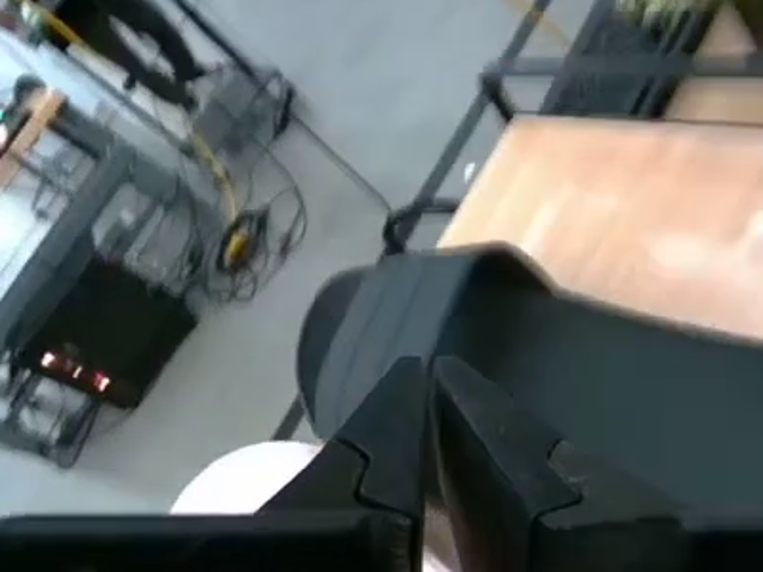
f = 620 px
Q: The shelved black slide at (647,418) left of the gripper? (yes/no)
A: No
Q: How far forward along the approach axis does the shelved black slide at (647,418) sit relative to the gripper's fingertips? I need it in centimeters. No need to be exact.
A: 6
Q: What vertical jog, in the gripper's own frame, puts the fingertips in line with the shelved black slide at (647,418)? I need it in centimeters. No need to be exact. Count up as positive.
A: -5
